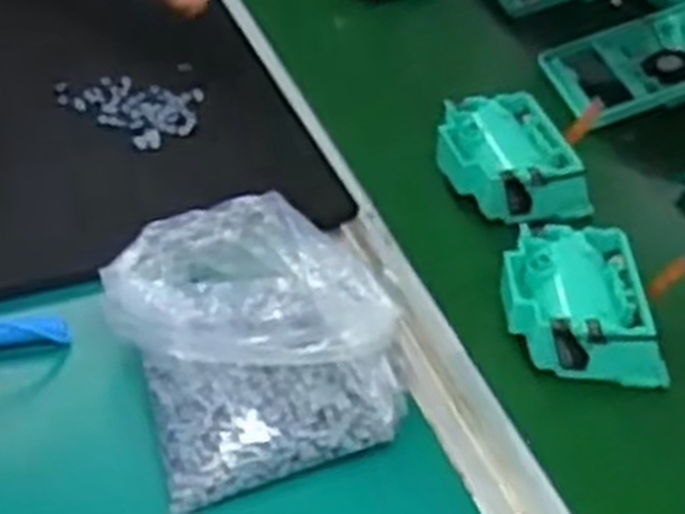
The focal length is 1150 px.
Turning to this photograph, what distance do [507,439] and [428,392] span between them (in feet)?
0.142

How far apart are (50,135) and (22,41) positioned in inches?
3.69

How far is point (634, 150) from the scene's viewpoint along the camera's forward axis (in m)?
0.739

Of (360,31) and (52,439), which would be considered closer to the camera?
(52,439)

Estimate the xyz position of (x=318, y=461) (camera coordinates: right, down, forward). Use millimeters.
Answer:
(-10, 87, 496)

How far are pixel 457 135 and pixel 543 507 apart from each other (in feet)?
0.783

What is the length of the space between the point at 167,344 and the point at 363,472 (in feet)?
0.338

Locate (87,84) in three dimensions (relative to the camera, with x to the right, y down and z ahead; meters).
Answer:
(-0.152, -0.103, 0.691)

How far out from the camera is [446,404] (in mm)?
533

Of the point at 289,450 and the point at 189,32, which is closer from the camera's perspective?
the point at 289,450

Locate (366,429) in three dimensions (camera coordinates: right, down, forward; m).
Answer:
(0.010, 0.075, 0.502)

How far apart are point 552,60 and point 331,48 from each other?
162mm

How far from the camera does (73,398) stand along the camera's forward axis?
551 millimetres

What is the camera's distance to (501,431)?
53.9 centimetres

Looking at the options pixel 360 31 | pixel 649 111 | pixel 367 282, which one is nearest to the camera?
pixel 367 282

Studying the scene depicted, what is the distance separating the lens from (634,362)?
560mm

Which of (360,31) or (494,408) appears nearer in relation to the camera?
(494,408)

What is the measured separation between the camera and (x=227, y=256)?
560mm

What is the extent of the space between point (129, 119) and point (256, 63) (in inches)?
3.85

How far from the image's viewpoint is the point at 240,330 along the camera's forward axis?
0.500 m

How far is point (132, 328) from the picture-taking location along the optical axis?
0.520 meters

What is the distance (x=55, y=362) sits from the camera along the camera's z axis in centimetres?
54.8

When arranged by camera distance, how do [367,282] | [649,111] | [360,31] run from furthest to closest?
1. [360,31]
2. [649,111]
3. [367,282]
